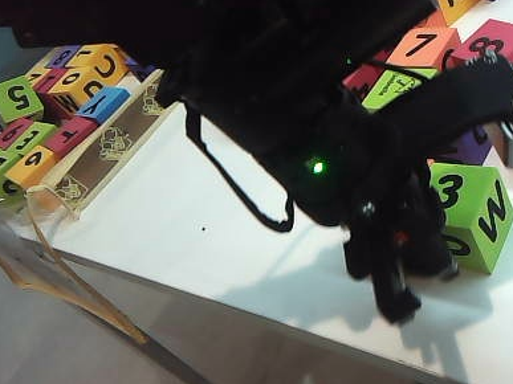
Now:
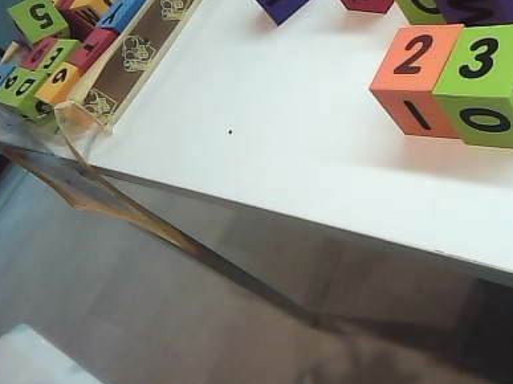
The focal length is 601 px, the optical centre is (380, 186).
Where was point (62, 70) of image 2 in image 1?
[37, 154]
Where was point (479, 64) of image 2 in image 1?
[446, 196]
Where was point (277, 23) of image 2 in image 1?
hidden
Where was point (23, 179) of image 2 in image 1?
out of view
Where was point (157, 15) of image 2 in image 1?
[138, 110]
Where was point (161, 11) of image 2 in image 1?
[142, 106]
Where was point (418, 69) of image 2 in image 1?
hidden
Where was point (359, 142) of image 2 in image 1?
[330, 251]
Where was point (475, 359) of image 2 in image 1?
out of view
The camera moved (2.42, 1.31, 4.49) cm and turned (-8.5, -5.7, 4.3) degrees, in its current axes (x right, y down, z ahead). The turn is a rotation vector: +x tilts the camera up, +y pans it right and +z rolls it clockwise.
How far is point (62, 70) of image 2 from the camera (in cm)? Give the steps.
Same point in image 1: (37, 154)
Lens distortion: small
Without the rotation = (37, 154) rotated by (8.5, 5.7, -4.3) degrees = (103, 90)
Parallax in x = 103 - 62 = 41 px
Pixels from centre = 103 - 380 = -277 px
Depth = (focal length * move right - pixels from centre * move ahead) / parallax = (601 * 2.42 - (-277) * 4.49) / 41 = (1454.42 - (-1243.73)) / 41 = 2698.15 / 41 = 65.8 cm
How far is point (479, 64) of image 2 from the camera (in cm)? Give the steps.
Same point in image 1: (446, 196)
Lens distortion: small
Without the rotation = (446, 196) rotated by (8.5, 5.7, -4.3) degrees = (506, 98)
Parallax in y = 98 - 64 = 34 px
Pixels from centre = 98 - 186 = -88 px
Depth = (focal length * move down - pixels from centre * move ahead) / parallax = (601 * 1.31 - (-88) * 4.49) / 34 = (787.31 - (-395.12)) / 34 = 1182.43 / 34 = 34.8 cm
